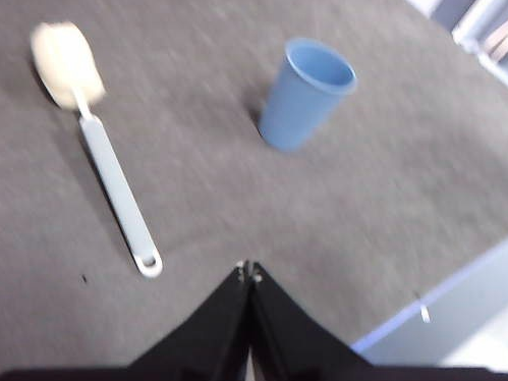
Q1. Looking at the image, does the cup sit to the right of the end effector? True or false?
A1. True.

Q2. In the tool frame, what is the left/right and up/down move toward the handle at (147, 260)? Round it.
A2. Go 8 centimetres left and 12 centimetres down.

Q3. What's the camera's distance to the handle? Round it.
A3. 38 centimetres from the camera.

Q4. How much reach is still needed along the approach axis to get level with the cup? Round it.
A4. 36 centimetres along the approach axis.

